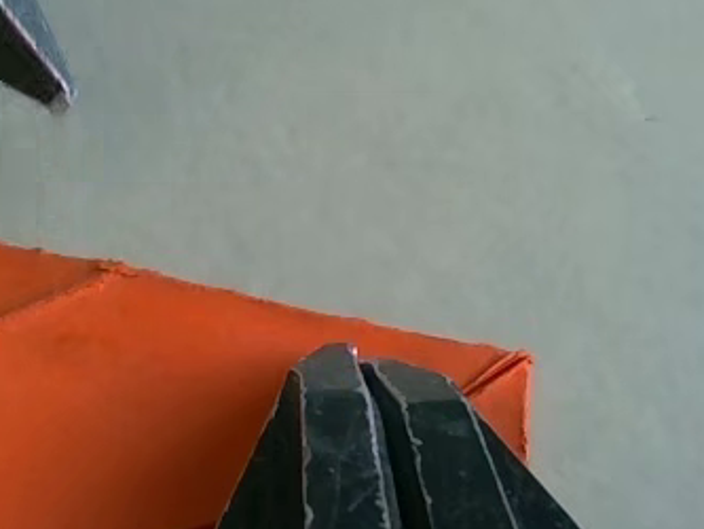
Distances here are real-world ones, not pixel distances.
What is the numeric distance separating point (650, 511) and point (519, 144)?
61 millimetres

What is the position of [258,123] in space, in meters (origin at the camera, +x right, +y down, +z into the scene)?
(-0.015, -0.023, 0.134)

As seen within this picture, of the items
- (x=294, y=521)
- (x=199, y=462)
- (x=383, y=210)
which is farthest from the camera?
(x=383, y=210)

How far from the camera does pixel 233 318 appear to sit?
11.1 centimetres

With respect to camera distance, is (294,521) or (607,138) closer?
(294,521)

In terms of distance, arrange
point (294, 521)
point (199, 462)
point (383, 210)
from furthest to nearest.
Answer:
point (383, 210) → point (199, 462) → point (294, 521)

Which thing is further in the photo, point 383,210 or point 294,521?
point 383,210

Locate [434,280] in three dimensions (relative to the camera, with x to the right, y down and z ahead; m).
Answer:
(0.012, 0.002, 0.122)

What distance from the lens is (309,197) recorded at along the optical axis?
0.128m

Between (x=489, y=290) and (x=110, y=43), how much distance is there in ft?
0.252

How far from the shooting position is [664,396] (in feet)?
0.377

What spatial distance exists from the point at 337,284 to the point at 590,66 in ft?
0.215

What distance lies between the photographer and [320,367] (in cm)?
9.0

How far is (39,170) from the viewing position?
0.125m

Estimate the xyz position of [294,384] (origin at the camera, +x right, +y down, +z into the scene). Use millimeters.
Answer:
(-6, 12, 84)

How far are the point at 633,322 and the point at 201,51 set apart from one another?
0.083 metres

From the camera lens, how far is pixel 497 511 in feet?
0.221

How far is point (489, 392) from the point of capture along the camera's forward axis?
0.368 feet

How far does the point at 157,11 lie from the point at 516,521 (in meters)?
0.113

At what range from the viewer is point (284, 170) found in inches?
5.12

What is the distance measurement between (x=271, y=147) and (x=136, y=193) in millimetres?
23

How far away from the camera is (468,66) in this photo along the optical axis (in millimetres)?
146

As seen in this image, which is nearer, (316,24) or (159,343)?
(159,343)
